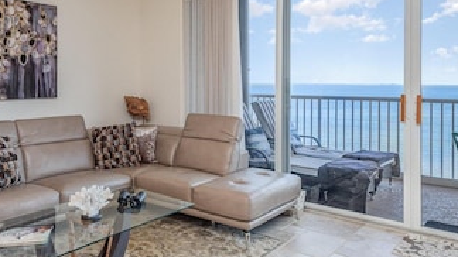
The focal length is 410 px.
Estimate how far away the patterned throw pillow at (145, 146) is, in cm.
428.9
